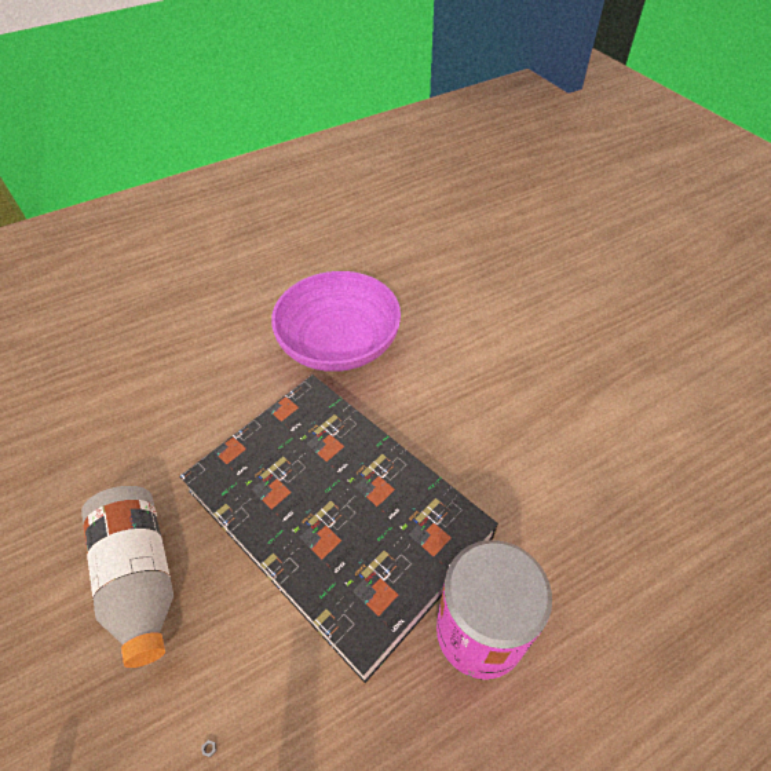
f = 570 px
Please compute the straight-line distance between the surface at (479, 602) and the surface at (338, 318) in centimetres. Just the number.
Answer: 40.7
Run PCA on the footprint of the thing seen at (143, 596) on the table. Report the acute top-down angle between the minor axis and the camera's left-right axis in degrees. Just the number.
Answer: 23
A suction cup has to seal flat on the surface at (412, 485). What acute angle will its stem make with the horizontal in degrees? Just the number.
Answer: 90
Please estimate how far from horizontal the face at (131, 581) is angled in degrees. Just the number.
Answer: 16
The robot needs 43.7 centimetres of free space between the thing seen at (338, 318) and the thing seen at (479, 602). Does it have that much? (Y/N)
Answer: N.
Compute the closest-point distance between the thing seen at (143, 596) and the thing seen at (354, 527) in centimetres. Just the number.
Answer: 2.8
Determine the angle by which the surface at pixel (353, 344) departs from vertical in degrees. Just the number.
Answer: 90
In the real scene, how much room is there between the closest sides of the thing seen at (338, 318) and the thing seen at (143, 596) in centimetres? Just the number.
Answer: 19.9
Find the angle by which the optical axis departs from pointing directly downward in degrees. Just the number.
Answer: 37
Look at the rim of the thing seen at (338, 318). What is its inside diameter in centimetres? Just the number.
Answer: 14.0
